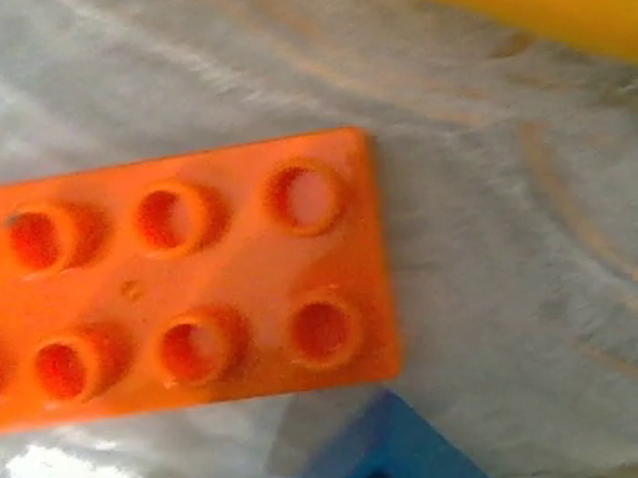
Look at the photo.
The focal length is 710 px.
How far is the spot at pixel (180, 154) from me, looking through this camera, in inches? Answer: 4.0 inches
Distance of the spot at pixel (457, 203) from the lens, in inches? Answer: 3.7 inches
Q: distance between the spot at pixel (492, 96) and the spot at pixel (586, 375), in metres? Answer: 0.040 metres
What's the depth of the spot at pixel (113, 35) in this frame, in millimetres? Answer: 102 millimetres
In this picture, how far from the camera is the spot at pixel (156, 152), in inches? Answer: 4.0 inches
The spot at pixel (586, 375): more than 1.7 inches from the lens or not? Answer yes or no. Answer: yes
